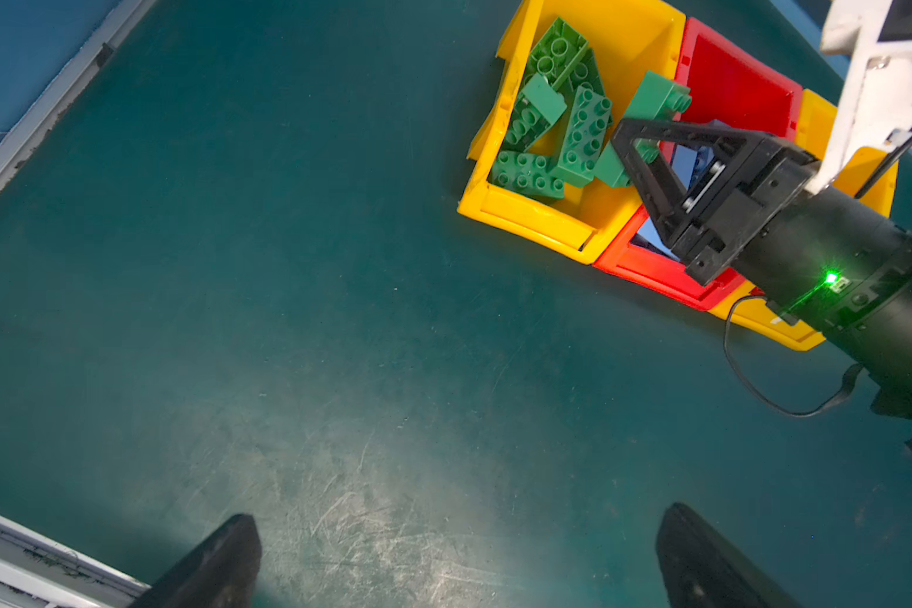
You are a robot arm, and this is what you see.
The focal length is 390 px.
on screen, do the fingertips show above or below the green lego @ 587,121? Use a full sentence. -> In the image, the fingertips are below the green lego @ 587,121.
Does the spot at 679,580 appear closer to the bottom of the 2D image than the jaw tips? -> Yep.
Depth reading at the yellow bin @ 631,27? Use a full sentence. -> The distance from the camera to the yellow bin @ 631,27 comes out to 12.4 inches.
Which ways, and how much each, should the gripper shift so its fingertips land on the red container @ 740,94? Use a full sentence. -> Relative to the gripper's fingertips, the red container @ 740,94 is positioned 10.0 inches to the right, 2.9 inches up and 12.3 inches forward.
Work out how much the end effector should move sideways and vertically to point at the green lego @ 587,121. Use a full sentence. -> Aiming the tool tip at the green lego @ 587,121 without moving forward requires 4.3 inches to the right and 2.2 inches up.
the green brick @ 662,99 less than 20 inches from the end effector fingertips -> yep
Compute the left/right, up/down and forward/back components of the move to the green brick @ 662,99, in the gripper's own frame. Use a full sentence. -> In the end effector's own frame, reaching the green brick @ 662,99 takes a move of 5.0 inches to the right, 3.0 inches up and 7.7 inches forward.
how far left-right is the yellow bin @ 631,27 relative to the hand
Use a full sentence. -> Seen from the wrist camera, the yellow bin @ 631,27 is offset from the fingertips by 5.7 inches to the right.
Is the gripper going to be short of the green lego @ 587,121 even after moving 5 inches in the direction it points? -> yep
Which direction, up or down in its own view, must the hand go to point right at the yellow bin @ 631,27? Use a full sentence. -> As shown by the wrist cam, the gripper reaches the yellow bin @ 631,27 in aim by moving up.
